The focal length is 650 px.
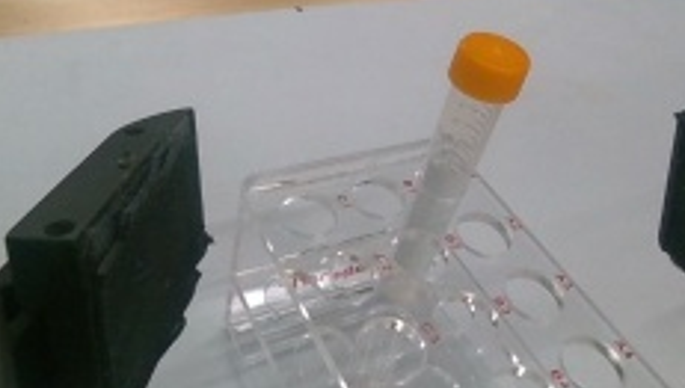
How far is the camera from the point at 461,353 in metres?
0.166

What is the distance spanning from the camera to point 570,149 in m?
0.360

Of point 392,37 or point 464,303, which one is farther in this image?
point 392,37

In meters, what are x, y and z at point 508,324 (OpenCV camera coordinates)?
(0.045, 0.035, 0.175)

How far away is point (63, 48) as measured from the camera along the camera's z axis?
34.4cm

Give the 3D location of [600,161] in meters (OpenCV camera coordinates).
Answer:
(0.146, -0.018, 0.357)

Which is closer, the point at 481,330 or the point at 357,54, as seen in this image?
the point at 481,330

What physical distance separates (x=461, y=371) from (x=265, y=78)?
0.233 meters

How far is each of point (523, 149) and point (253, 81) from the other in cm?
15.3

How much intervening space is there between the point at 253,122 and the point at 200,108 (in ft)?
0.093

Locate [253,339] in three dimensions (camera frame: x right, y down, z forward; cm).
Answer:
(-3.1, 5.1, 23.6)

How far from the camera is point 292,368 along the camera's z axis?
228mm

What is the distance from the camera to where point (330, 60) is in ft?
1.251

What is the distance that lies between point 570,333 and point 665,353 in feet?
0.384

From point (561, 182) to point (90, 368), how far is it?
0.304 metres

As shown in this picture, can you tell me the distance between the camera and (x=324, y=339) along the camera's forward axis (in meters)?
0.161

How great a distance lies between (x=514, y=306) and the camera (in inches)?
7.07

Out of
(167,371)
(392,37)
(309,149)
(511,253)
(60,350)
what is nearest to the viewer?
(60,350)

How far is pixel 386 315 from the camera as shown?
0.558 feet

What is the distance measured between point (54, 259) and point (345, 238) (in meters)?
0.124

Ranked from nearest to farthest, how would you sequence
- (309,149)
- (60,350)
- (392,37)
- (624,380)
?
(60,350)
(624,380)
(309,149)
(392,37)

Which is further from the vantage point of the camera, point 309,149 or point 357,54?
point 357,54

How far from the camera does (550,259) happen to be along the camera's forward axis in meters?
0.194
